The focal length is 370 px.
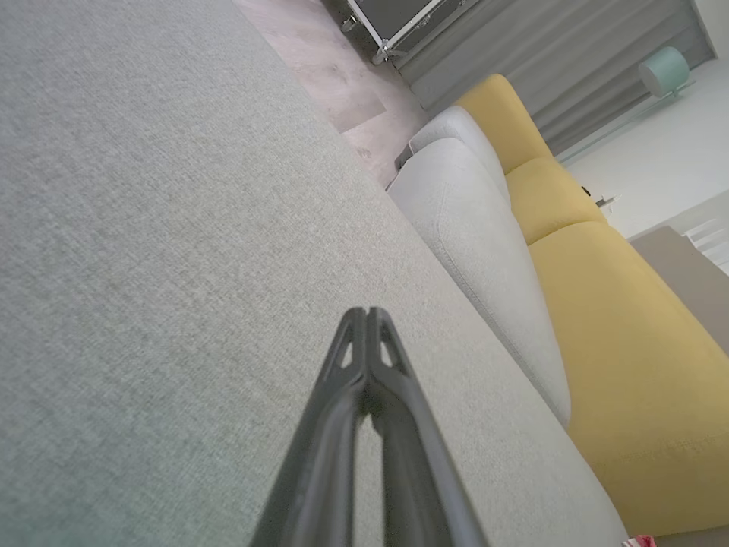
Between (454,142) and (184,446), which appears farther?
(454,142)

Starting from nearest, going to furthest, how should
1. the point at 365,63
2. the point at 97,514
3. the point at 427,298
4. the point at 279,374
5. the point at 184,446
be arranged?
the point at 97,514
the point at 184,446
the point at 279,374
the point at 427,298
the point at 365,63

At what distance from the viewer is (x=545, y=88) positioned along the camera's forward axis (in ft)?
10.312

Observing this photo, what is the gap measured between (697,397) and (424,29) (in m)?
2.700

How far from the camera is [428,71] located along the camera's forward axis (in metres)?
3.274

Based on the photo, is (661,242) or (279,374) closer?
(279,374)

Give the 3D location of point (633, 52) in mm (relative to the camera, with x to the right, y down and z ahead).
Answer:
(2126, -1747, 2903)

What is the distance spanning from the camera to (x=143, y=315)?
136 mm

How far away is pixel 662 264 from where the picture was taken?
1494 millimetres

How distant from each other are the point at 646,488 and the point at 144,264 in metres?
0.974

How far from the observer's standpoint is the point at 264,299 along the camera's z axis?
0.182 meters

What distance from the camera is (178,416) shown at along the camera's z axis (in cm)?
12.9

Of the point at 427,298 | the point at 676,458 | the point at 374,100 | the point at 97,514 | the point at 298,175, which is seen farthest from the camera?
the point at 374,100

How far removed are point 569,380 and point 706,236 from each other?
1241 millimetres

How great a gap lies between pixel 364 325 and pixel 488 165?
189.4cm

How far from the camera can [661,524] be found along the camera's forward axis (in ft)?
2.470

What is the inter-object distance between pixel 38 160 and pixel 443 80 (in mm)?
3638

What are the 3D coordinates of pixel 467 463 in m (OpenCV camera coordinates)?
(0.071, 0.131, 0.248)

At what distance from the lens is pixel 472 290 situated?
651mm

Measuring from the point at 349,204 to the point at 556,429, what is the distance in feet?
1.346

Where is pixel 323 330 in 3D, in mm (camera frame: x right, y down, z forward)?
(-22, 31, 203)

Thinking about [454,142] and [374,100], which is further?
[374,100]

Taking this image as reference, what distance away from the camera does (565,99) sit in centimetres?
314.8
